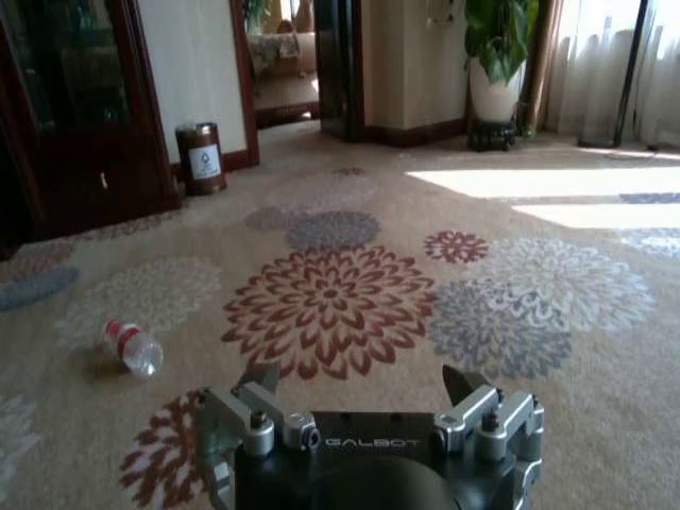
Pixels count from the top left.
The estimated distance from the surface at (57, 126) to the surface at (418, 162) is 69.7 inches.
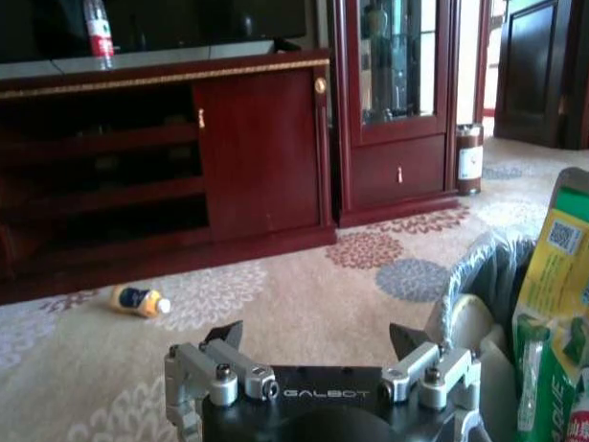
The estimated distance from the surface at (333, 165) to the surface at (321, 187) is 8.1 inches.
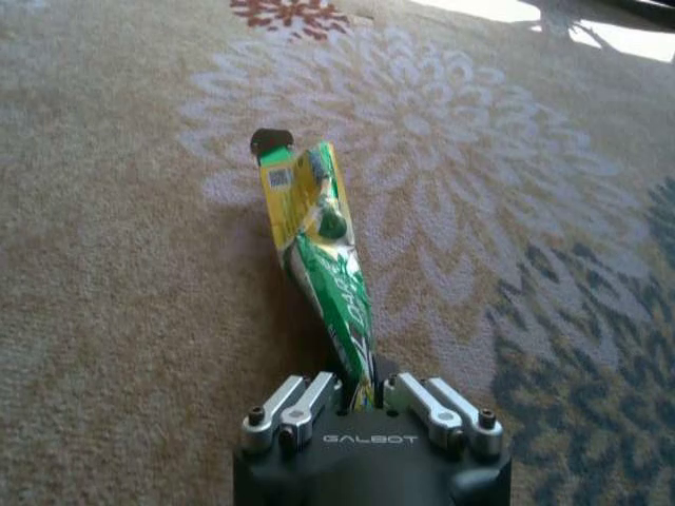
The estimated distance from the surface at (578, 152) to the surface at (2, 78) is 28.4 inches.
